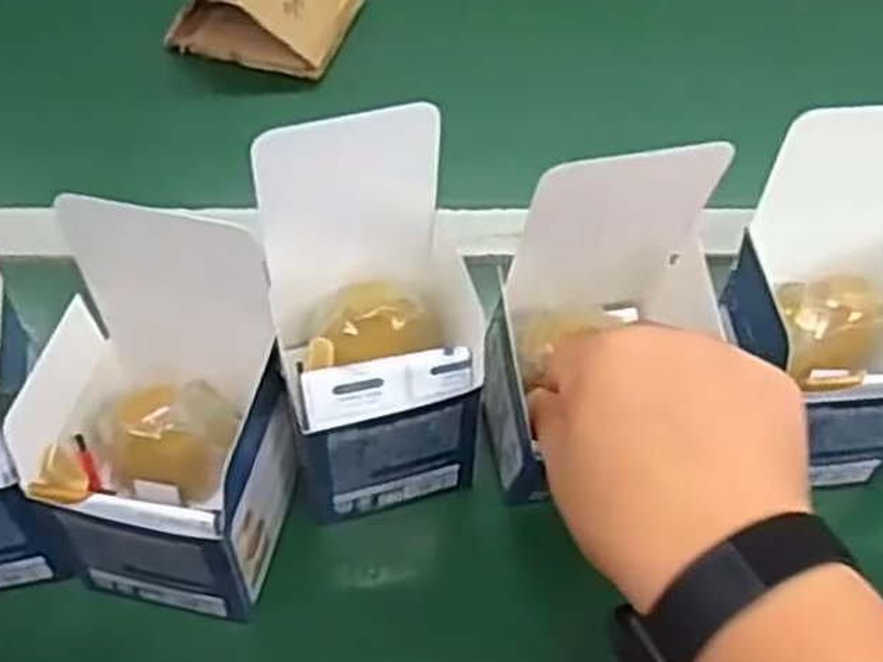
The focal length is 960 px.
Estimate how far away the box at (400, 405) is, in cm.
43.8
